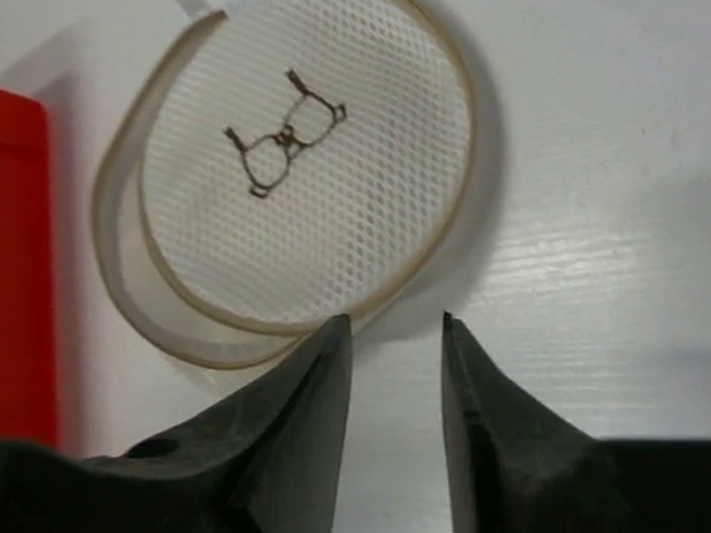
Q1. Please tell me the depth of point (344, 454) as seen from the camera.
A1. Depth: 29 centimetres.

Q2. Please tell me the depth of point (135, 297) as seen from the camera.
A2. Depth: 29 centimetres.

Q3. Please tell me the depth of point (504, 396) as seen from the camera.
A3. Depth: 9 centimetres.

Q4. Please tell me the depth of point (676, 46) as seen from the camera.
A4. Depth: 21 centimetres.

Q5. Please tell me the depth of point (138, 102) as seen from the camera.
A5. Depth: 32 centimetres.

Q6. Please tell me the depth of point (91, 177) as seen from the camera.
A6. Depth: 44 centimetres.

